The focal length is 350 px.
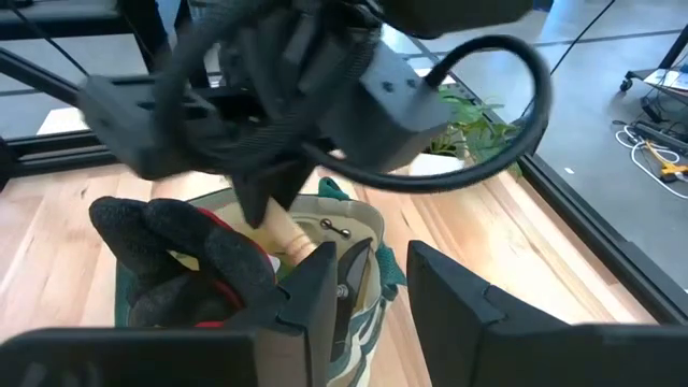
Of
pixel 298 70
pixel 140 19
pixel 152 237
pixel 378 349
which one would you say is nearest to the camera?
pixel 298 70

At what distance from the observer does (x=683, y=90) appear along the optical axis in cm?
208.2

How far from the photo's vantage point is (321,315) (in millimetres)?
69

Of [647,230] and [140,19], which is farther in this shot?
[647,230]

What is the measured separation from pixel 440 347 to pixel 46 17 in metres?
1.033

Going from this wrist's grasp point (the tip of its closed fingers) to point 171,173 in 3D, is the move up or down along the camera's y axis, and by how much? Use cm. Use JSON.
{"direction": "up", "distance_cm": 2.6}

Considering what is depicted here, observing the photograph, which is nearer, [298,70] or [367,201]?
[298,70]

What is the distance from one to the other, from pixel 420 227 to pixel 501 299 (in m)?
0.376

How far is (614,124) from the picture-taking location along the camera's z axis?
7.050 feet

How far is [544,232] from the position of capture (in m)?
0.435

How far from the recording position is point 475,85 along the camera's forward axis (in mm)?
2479

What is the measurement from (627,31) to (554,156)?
2.373 metres

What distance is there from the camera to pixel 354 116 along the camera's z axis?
142mm

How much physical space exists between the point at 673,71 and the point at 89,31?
10.272 ft

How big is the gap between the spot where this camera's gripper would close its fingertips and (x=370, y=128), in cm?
5.4

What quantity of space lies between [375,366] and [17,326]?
349mm

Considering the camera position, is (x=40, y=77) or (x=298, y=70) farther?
(x=40, y=77)

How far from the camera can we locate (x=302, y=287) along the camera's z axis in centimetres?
7.1

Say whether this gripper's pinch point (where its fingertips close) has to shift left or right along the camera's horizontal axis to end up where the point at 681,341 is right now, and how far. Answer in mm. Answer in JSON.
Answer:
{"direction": "right", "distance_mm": 24}

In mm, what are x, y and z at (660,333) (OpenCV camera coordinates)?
(33, 14, 35)

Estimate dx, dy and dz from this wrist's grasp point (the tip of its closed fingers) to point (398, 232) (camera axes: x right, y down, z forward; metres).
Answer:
(0.060, 0.027, 0.323)

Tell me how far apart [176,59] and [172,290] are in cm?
12.0

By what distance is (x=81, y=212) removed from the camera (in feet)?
1.453

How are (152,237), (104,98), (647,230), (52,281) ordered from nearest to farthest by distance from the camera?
(104,98) < (152,237) < (52,281) < (647,230)

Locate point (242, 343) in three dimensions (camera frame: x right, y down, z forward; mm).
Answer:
(-10, 15, 34)

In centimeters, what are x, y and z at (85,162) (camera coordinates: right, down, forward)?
(-36.9, -4.7, 49.8)

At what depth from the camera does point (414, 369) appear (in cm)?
31.9
